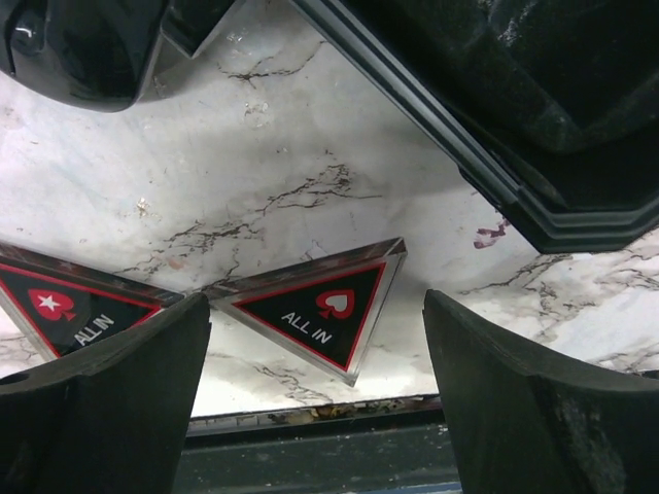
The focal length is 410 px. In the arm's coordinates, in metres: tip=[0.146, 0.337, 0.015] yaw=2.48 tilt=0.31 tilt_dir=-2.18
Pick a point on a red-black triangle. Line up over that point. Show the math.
Red-black triangle: at (321, 314)
Where the gripper would land: (316, 302)
Offset right in the image: about 0.002 m
Offset up in the image: about -0.003 m
Image right, in the arm's axes = (cos(yaw), sin(yaw)) = (cos(2.48), sin(2.48)) = (-0.789, 0.614)
Image up, in the arm's axes = (-sin(yaw), cos(yaw)) = (-0.614, -0.789)
Move = offset right * image right + offset up * image up = 0.002 * (-0.789, 0.614) + (-0.003) * (-0.614, -0.789) = (0.000, 0.004) m
Goal = tip + move = (0.146, 0.337) + (0.000, 0.004) = (0.146, 0.341) m
Distance to move = sqrt(0.000^2 + 0.004^2) = 0.004 m
Lined up to begin with (within 0.02 m)? 0.004 < 0.02, so yes
